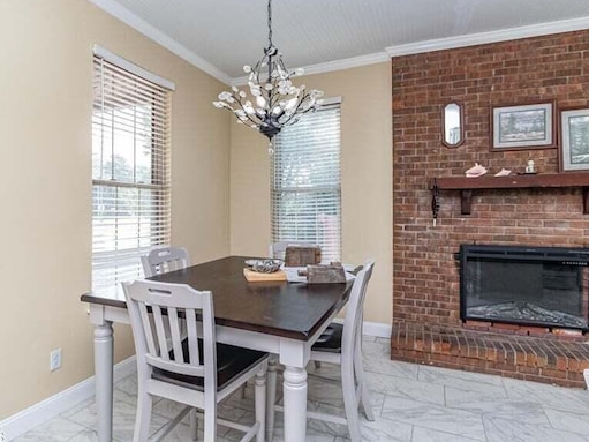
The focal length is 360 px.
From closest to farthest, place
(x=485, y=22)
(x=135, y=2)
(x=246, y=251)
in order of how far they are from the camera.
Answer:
1. (x=135, y=2)
2. (x=485, y=22)
3. (x=246, y=251)

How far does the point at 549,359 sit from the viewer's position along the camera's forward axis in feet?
9.27

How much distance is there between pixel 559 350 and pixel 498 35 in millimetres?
2630

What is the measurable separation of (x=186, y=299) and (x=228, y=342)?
282mm

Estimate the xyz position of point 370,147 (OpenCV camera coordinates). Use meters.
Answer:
(0.76, -0.75, 3.70)

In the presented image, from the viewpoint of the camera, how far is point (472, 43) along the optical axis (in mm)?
3321

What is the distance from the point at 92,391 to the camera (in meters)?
2.43

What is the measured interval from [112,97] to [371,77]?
2453 mm

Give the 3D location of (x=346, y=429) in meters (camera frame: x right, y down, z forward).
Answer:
(0.30, 1.22, 2.16)

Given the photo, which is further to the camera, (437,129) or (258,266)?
(437,129)

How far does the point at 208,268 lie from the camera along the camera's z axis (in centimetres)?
249

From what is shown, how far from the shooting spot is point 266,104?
2026 millimetres

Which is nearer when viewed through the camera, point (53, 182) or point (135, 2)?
point (53, 182)

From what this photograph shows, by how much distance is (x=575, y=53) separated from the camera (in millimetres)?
3113

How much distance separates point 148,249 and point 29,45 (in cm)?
166

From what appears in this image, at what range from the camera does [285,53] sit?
139 inches

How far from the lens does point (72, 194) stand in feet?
7.52

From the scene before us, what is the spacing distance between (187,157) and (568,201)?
3357 mm

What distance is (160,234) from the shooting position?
3.19 metres

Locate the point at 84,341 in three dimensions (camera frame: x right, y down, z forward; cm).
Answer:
(-143, 82, 239)

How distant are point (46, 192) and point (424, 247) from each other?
122 inches

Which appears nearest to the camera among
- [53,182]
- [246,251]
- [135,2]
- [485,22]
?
[53,182]

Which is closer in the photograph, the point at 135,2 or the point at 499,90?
the point at 135,2
